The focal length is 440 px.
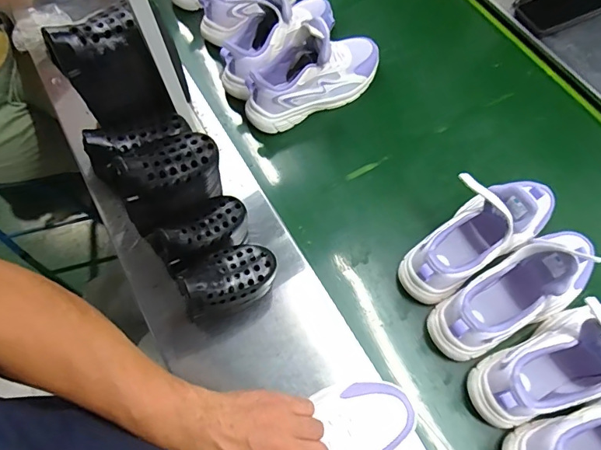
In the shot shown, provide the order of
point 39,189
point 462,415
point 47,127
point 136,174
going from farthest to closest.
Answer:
point 39,189, point 47,127, point 462,415, point 136,174

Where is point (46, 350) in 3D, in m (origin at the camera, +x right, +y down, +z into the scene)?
(-0.186, 0.091, 0.320)

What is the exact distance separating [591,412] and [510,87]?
0.54 metres

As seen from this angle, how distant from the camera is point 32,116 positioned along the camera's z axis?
3.179ft

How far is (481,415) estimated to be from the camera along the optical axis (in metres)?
0.57

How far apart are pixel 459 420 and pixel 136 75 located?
2.088 feet

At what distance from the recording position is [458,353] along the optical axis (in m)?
0.59

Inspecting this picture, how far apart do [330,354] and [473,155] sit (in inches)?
15.90

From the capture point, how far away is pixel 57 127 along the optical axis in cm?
101.1

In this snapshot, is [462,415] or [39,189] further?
[39,189]

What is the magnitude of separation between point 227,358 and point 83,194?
121.7 centimetres

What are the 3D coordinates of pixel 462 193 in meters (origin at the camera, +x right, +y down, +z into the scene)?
(0.252, -0.049, 0.692)

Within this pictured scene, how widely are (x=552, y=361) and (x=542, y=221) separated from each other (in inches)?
7.63

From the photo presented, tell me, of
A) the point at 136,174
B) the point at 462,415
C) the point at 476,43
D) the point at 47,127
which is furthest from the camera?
the point at 47,127

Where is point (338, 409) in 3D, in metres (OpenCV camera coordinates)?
(0.044, 0.213, 0.512)

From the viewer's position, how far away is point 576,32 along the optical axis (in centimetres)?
79.6

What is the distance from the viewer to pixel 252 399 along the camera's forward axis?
1.304ft

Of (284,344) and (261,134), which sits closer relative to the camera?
(284,344)

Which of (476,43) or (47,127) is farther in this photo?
(47,127)

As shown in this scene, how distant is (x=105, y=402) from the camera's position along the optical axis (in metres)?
0.34

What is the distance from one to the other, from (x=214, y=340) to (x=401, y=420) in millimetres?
261

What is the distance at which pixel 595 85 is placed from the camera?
0.76 m

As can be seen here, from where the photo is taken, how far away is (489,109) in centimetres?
77.9
